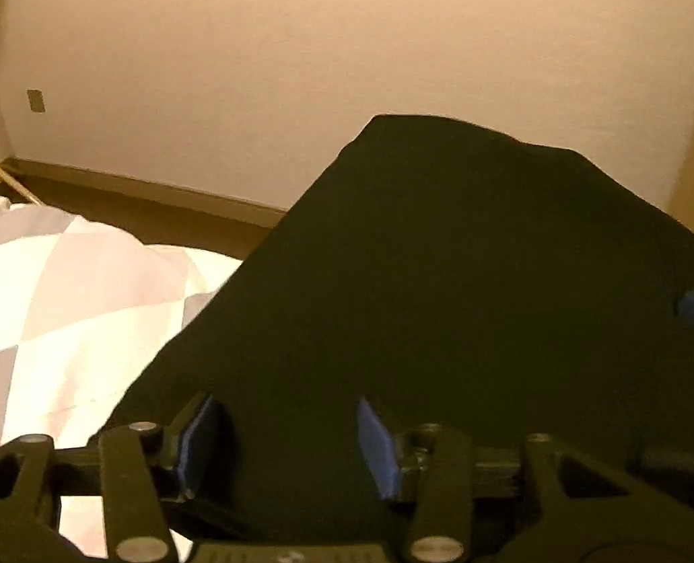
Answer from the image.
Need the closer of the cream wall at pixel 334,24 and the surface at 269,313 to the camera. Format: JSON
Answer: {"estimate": "surface at 269,313"}
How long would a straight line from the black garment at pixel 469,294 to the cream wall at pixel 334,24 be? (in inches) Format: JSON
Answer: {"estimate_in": 41.1}
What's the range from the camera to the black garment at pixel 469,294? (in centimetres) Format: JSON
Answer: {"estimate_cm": 19.7}
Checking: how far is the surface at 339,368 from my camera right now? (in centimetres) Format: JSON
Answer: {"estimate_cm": 16.8}
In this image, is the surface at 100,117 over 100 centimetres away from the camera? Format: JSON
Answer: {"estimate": true}
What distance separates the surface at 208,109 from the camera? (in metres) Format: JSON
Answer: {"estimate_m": 1.304}
